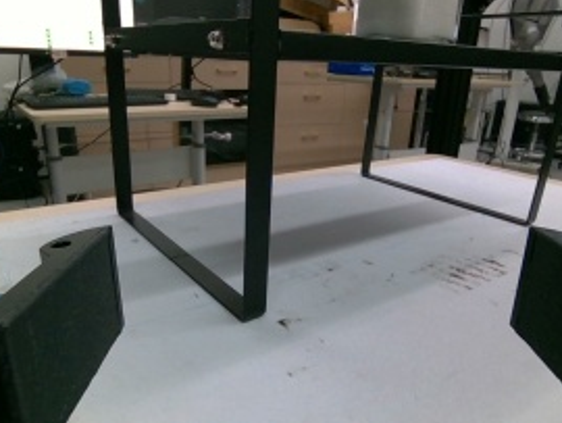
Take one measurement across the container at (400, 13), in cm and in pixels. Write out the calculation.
True span: about 6.8 cm
Opposite edges: (356, 14), (458, 14)
Apparent span = 458 - 356 = 102 px
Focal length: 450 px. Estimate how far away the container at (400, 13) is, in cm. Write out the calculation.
Distance from the camera = focal length * true span / apparent span = 450 * 6.8 / 102 = 30.0 cm
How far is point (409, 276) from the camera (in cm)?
31.0
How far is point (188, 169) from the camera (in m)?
2.01
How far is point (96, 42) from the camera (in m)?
1.57
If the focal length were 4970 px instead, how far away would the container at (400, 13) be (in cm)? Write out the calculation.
Distance from the camera = focal length * true span / apparent span = 4970 * 6.8 / 102 = 331.3 cm
